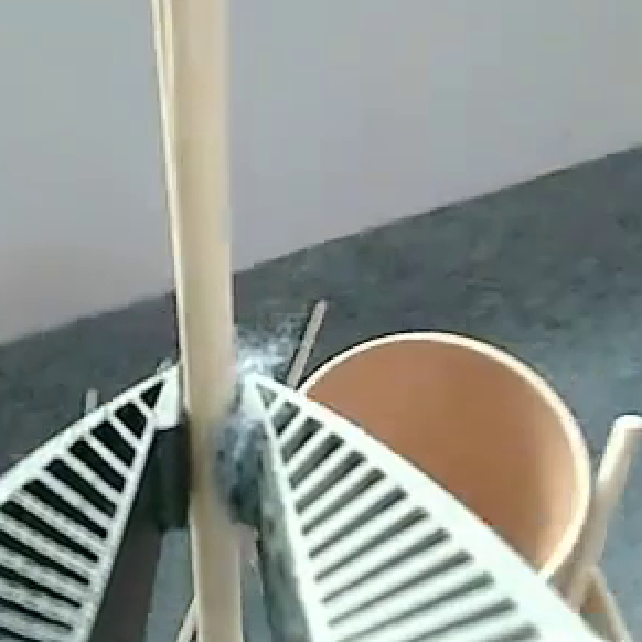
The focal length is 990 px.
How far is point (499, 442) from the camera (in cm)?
26.6
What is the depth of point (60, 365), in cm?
50.2
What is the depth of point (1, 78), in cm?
41.2
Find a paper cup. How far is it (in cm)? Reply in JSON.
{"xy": [464, 444], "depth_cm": 27.8}
